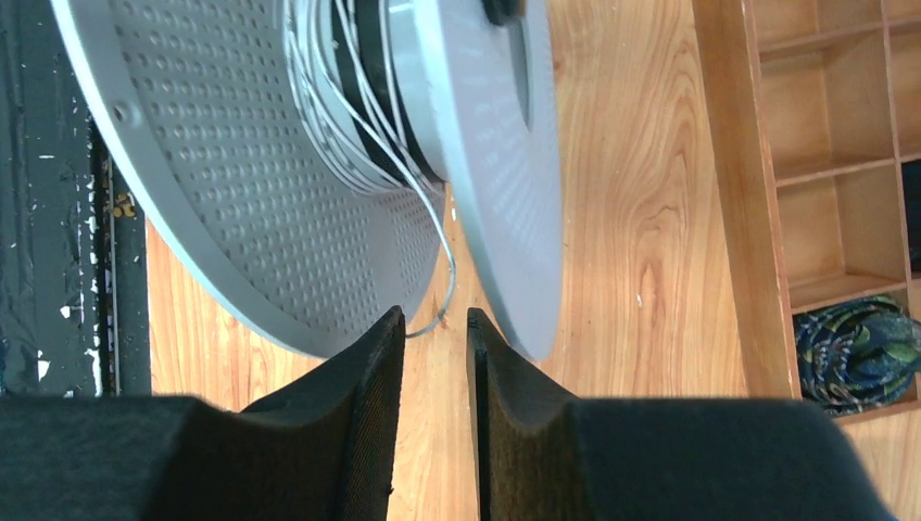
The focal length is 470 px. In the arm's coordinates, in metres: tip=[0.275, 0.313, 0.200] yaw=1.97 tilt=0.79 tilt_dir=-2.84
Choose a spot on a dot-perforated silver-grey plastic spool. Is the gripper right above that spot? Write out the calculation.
Dot-perforated silver-grey plastic spool: at (308, 254)
Spot straight below the gripper: (429, 288)
Gap right in the picture ≈ -0.038 m
Gap up in the picture ≈ 0.021 m
Picture right, in the arm's axes = (cos(yaw), sin(yaw)) = (cos(1.97), sin(1.97)) = (-0.389, 0.921)
Picture up, in the arm's axes = (-sin(yaw), cos(yaw)) = (-0.921, -0.389)
Move = gap right × picture right + gap up × picture up = -0.038 × (-0.389, 0.921) + 0.021 × (-0.921, -0.389) = (-0.005, -0.043) m
Goal = tip + move = (0.275, 0.313) + (-0.005, -0.043) = (0.270, 0.270) m
Length of the move = √((-0.005)² + (-0.043)²) = 0.043 m
Lined up (within 0.02 m)? 0.043 ≥ 0.02, so no
